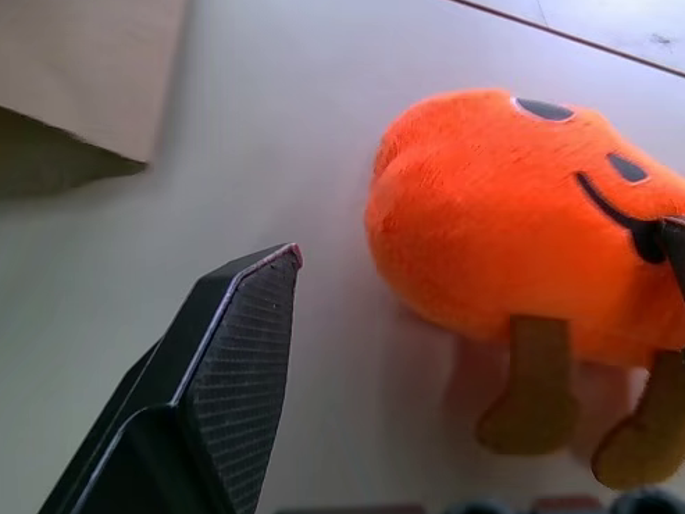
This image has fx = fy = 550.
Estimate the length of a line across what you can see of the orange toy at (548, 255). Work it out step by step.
Physical span: about 7.6 cm
Edges: (484, 446), (596, 113)
Span in the image = sqrt((596 - 484)^2 + (446 - 113)^2) = 351 px
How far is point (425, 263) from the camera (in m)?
0.114
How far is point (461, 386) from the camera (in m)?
0.128
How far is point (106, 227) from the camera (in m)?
0.133
